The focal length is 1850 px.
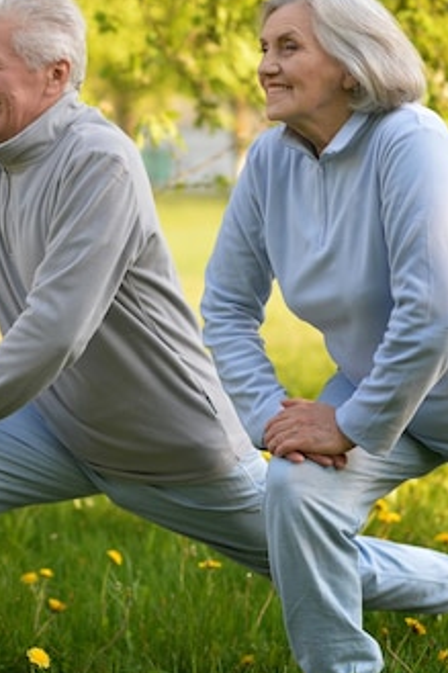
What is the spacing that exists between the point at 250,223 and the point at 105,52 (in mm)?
25137

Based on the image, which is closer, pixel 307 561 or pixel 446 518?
pixel 307 561

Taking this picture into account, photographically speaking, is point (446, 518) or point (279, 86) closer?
point (279, 86)

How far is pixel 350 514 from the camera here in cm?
417

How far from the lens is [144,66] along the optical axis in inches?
296

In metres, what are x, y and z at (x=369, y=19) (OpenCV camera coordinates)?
(0.32, -0.70, 4.08)

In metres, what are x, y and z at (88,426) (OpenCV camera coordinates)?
(-0.33, 0.22, 4.54)

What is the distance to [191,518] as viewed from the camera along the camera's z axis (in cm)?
471

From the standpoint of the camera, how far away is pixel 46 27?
4365 millimetres

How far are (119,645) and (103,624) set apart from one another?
0.11m

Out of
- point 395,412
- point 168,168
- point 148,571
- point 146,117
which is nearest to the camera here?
point 395,412

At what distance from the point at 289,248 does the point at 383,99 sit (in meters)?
0.44

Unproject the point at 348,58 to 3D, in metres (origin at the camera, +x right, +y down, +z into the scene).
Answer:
(0.28, -0.61, 4.06)

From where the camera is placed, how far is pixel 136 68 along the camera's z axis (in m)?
7.46

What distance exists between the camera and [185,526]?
4.75 metres

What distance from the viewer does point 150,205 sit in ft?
14.7

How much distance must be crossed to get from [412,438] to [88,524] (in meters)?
2.37

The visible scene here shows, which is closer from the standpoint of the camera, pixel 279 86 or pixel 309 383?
pixel 279 86

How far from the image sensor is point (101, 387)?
4507 mm

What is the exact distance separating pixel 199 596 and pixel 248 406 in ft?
3.35

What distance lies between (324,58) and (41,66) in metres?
0.73

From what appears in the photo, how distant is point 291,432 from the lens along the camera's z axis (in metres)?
4.15

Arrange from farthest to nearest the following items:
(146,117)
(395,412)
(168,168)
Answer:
1. (168,168)
2. (146,117)
3. (395,412)
